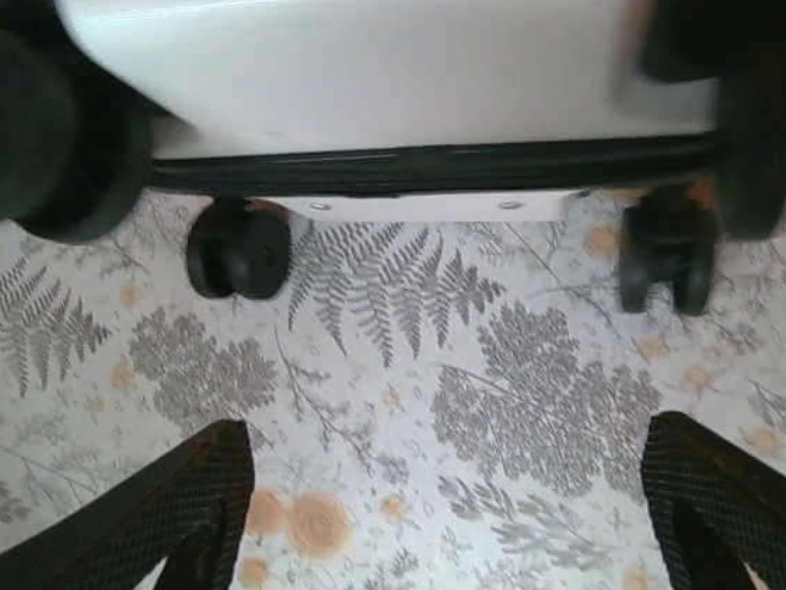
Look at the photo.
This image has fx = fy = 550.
**Which half of the picture (left or right) would you mask so that the black wheel @ x=31, y=104 disappears?**
left

**Suppose scene points in front of the lens get negative z values. Which object's z is the maximum of the two, the black caster @ x=240, y=247 or the black wheel @ x=31, y=104?**
the black wheel

**From the camera's view, which way would the black caster @ x=240, y=247 have to be slid to move it toward the gripper, left or right?**
right

**If the photo were rotated a quarter turn clockwise, would the black wheel @ x=31, y=104 end up nearer the top or bottom?**
top

**If the gripper sweeps from the far right of the camera view to the far left, does it pass the black caster @ x=240, y=247 before or after passing its current position?**
after

